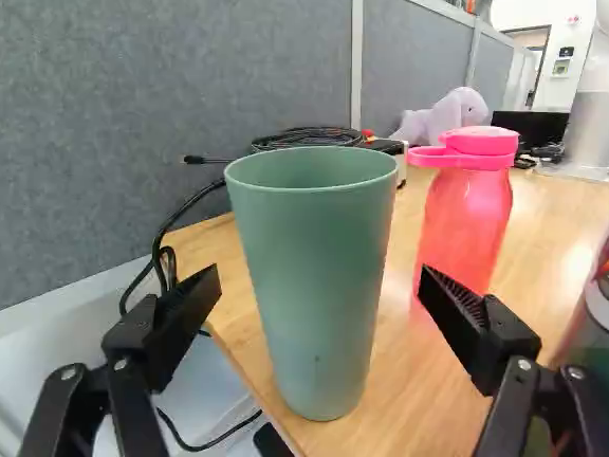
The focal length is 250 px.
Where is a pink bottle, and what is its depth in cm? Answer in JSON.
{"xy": [467, 209], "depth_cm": 19.6}
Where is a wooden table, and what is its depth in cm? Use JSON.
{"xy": [427, 403], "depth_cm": 17.0}
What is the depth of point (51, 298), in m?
0.350
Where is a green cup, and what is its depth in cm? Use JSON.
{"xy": [315, 268], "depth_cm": 10.8}
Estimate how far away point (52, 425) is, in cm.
7.9
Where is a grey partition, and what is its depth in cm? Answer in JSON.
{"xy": [163, 87], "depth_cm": 38.4}
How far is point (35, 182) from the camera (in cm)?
31.5
